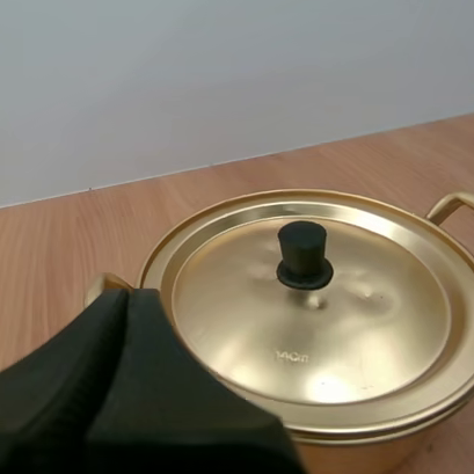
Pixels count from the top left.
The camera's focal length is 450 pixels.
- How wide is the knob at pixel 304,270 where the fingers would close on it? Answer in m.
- 0.020 m
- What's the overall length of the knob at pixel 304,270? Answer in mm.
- 32 mm
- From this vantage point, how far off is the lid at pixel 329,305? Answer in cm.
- 20.4 cm
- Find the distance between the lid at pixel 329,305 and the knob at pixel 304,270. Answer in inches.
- 0.8 in
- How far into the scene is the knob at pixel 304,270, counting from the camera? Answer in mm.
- 213 mm
